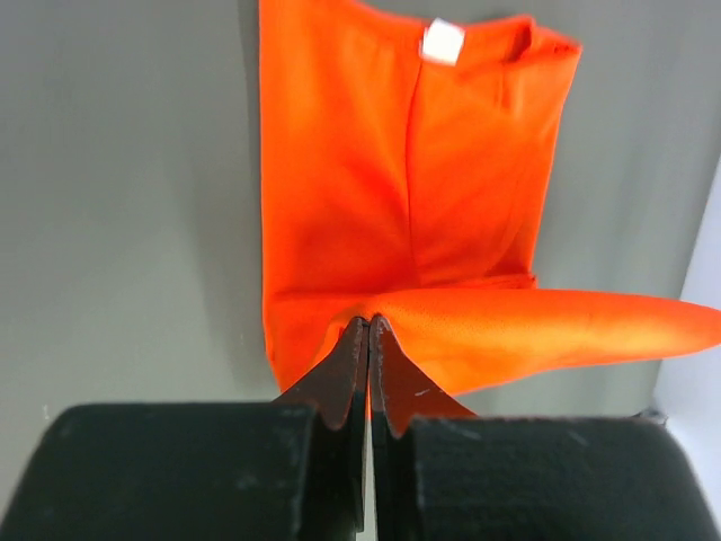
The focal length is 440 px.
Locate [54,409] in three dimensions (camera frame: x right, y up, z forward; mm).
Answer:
(-155, -69, 216)

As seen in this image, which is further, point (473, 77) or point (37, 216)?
point (473, 77)

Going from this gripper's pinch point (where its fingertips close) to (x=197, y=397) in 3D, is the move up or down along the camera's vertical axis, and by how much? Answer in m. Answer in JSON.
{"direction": "down", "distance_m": 0.054}

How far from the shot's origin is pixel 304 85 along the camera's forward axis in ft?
0.744

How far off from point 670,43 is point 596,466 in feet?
1.614

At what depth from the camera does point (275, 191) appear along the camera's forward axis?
238 mm

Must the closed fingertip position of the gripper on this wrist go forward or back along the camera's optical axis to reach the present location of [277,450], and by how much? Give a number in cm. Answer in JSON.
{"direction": "back", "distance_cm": 11.7}

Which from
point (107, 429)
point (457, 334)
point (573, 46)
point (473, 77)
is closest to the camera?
point (107, 429)

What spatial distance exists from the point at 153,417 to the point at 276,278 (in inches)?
8.67

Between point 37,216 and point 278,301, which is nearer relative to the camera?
point 37,216

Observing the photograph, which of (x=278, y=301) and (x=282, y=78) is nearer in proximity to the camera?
(x=282, y=78)

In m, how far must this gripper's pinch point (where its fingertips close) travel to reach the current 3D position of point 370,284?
0.129

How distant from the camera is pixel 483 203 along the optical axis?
1.026ft

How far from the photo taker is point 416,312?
0.539 feet

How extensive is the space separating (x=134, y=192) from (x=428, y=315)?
0.487ft

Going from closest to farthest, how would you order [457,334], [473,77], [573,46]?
[457,334] < [473,77] < [573,46]

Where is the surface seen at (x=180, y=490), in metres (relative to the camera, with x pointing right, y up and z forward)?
(-0.013, -0.015, 0.030)

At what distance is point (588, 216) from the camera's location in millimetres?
402

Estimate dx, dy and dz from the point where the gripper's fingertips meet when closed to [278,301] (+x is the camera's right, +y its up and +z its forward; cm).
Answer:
(-5.1, 0.2, 10.4)

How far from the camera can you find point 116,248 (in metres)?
0.209

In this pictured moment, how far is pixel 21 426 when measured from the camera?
0.211 meters

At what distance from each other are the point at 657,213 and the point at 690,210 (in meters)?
0.075

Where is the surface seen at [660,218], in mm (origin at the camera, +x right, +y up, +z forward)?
(321, 58, 474)

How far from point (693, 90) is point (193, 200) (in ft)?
1.591

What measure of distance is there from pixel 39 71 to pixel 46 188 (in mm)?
47

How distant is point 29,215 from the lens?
18.8 centimetres

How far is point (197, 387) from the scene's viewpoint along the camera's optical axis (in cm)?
25.3
